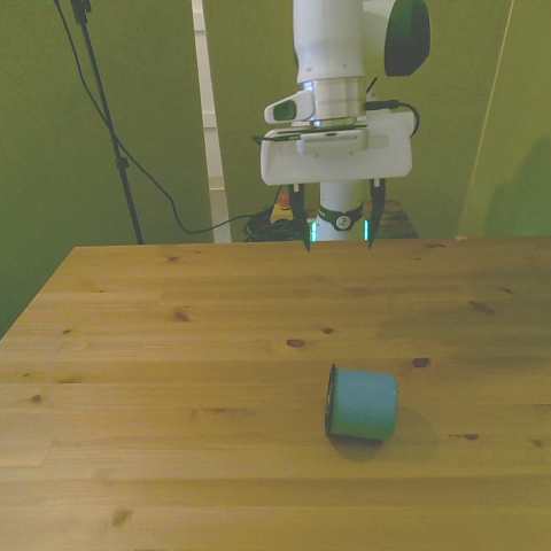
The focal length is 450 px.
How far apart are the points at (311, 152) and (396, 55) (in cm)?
16.6
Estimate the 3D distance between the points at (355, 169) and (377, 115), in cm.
7.1
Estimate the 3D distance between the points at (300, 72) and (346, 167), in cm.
12.8
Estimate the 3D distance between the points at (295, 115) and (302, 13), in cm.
11.2
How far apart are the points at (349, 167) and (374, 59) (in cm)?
14.9
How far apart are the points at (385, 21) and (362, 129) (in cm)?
14.2
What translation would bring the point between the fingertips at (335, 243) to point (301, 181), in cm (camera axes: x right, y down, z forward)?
-5.1, -8.2, -3.2
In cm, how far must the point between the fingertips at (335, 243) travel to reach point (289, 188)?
10.2
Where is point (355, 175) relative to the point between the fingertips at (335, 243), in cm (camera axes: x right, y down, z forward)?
1.8, -8.6, -5.3
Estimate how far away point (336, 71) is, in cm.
52.9
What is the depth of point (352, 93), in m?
0.54
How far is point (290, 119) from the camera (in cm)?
56.5
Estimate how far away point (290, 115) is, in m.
0.56
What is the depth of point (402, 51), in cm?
57.9
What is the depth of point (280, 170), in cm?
60.2
